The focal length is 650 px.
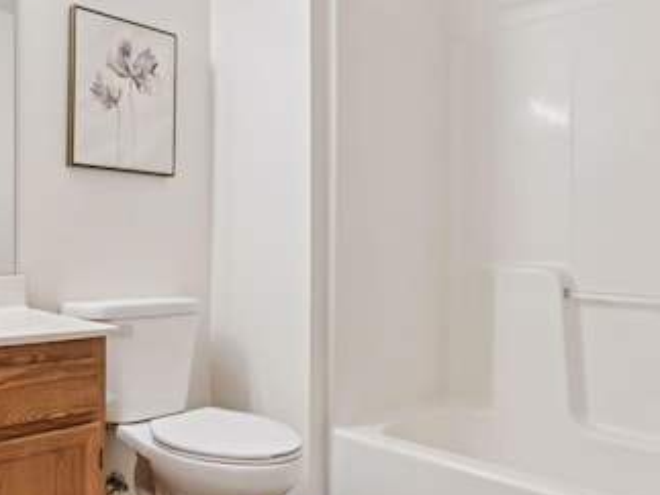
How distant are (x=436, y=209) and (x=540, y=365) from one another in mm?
691

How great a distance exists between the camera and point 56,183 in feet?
6.48

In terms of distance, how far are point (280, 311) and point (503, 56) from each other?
1.34m

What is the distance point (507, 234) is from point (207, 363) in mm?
1258

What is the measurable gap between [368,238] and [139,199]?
2.71 feet

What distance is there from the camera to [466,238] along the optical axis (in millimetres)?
2754

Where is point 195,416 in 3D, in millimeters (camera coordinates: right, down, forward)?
(-423, 522, 1974)

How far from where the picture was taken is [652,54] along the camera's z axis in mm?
2325

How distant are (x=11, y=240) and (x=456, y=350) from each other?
178 centimetres

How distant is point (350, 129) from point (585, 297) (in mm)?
1004

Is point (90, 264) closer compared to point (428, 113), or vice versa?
point (90, 264)

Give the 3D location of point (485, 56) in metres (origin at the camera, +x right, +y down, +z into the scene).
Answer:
(0.60, -0.76, 2.71)

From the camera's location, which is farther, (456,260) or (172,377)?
(456,260)

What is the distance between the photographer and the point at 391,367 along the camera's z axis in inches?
97.6

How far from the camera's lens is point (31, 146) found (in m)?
1.91

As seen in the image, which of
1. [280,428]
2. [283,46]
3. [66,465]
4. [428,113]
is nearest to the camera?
[66,465]

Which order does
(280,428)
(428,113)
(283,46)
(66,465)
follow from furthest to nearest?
1. (428,113)
2. (283,46)
3. (280,428)
4. (66,465)

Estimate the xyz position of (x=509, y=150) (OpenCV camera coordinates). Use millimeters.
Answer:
(669, -375, 2644)

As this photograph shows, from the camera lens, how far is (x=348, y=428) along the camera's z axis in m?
2.24

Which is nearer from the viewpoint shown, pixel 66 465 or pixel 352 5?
pixel 66 465

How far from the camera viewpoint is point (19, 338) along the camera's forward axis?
1355 mm

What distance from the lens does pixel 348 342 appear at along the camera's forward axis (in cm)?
229

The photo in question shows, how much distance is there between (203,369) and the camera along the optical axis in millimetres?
2445
